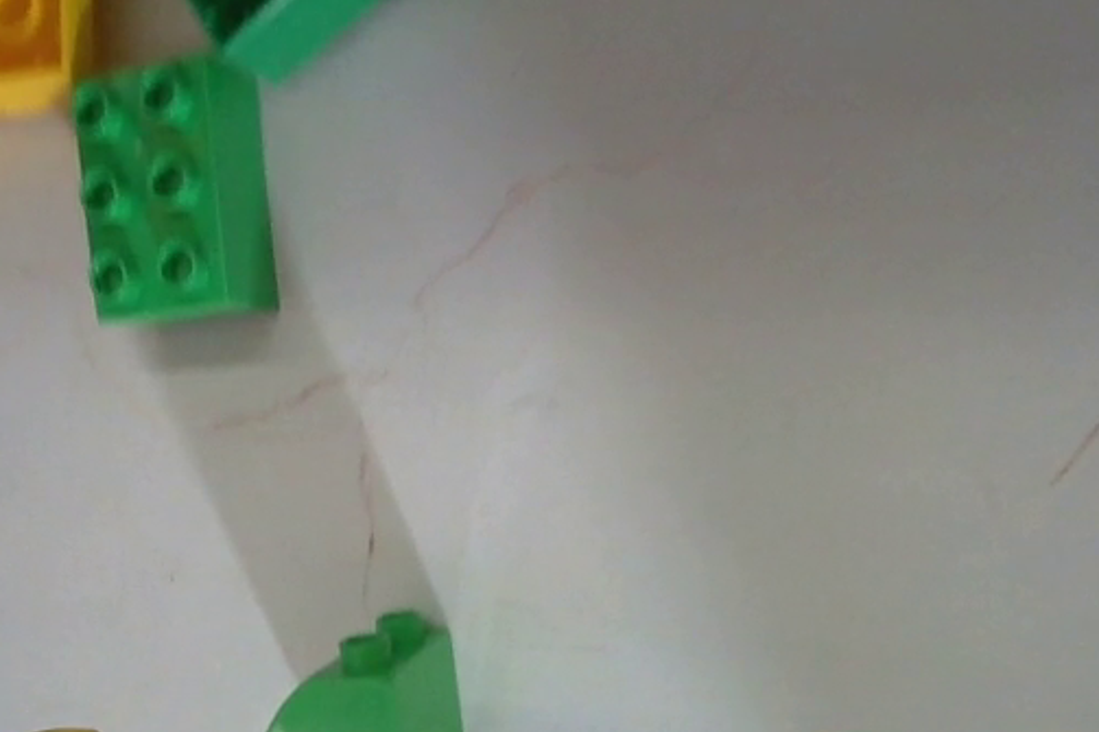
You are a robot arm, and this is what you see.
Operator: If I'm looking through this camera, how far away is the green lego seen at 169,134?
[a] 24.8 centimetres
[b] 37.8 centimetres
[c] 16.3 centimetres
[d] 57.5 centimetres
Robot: c
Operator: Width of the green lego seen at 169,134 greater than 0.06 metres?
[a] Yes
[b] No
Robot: b
